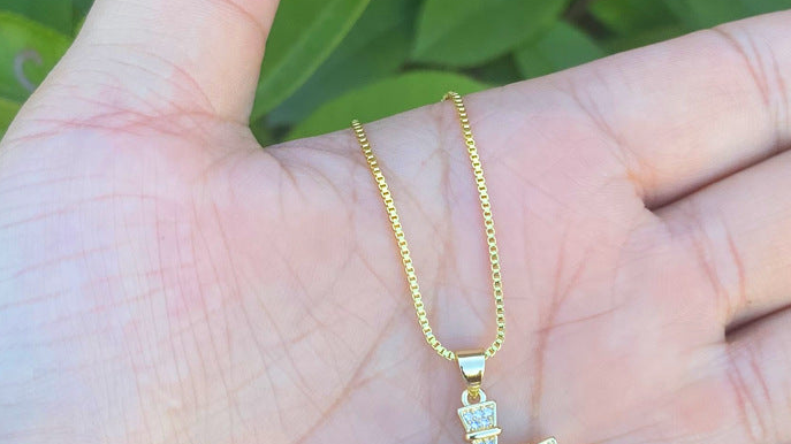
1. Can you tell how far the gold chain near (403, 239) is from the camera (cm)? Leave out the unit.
27.5
